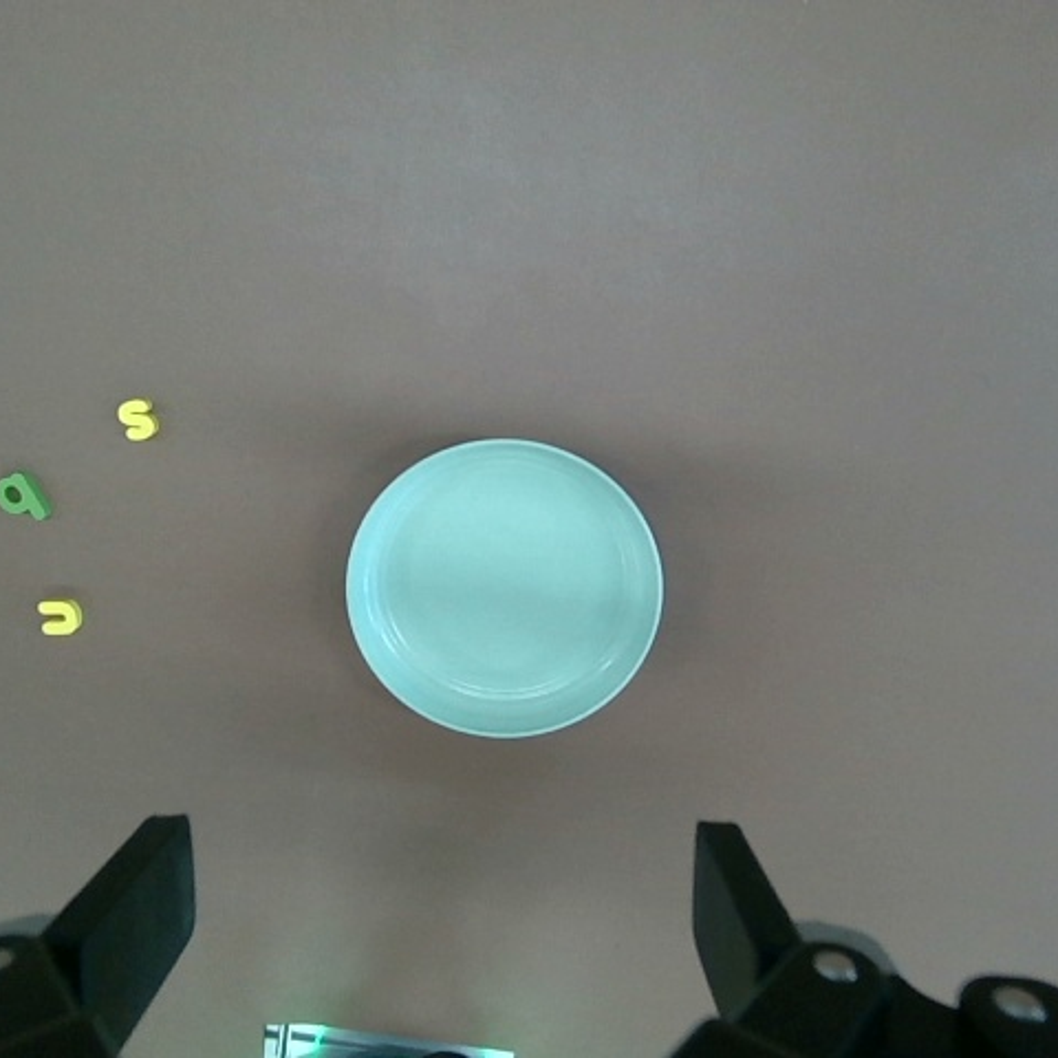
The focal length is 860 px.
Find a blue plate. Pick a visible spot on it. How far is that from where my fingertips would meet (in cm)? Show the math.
Where the fingertips would meet: at (451, 842), depth ≈ 16.4 cm
Blue plate: at (505, 578), depth ≈ 55.4 cm
Ahead = object depth - fingertip depth = 55.4 - 16.4 = 39.0 cm
Right of the fingertips ≈ 0.9 cm
Down from the fingertips ≈ -3.0 cm
Distance = sqrt(ahead^2 + right^2 + down^2) = sqrt(39.0^2 + 0.9^2 + (-3.0)^2) = 39.1 cm
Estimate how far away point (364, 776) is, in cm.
60.1
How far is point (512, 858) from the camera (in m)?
0.618
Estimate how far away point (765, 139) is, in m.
0.485
